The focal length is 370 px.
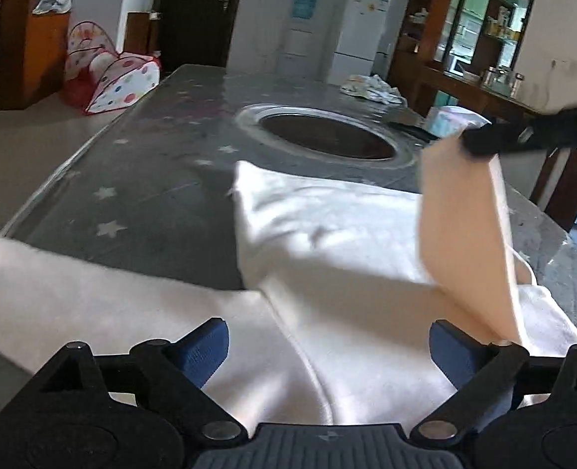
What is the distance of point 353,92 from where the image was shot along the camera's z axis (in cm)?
98.8

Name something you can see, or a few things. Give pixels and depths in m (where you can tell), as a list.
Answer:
- grey star-patterned table (147, 193): 0.323 m
- sleeve (464, 233)

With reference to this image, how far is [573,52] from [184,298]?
260.7cm

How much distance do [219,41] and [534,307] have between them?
4.514 meters

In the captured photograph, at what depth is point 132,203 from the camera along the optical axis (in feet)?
0.995

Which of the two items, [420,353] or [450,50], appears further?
[450,50]

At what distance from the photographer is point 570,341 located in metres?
0.216

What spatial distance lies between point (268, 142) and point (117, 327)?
0.372 metres

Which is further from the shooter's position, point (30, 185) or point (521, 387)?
point (30, 185)

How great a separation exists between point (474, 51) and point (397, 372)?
134.27 inches

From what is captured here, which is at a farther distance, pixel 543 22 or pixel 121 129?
pixel 543 22

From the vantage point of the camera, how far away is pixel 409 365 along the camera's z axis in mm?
192

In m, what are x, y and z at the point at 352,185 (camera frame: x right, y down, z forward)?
(0.069, -0.053, 0.400)

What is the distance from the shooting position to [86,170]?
0.341 m

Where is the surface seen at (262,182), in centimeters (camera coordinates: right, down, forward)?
(-2.6, -5.0, 36.0)

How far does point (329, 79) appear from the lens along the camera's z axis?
3.858 m

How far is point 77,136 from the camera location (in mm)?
2099

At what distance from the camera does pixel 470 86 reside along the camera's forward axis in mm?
1691
